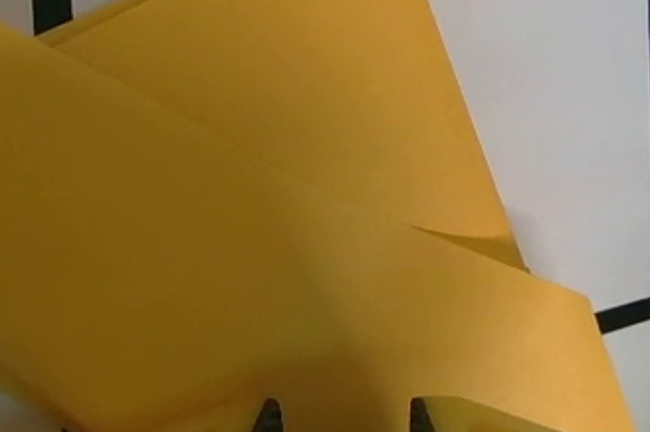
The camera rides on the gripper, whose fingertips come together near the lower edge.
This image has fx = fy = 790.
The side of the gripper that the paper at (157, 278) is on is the left.
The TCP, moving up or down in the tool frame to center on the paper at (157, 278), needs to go 2.3 centimeters up.
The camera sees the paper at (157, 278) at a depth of 8.3 centimeters.
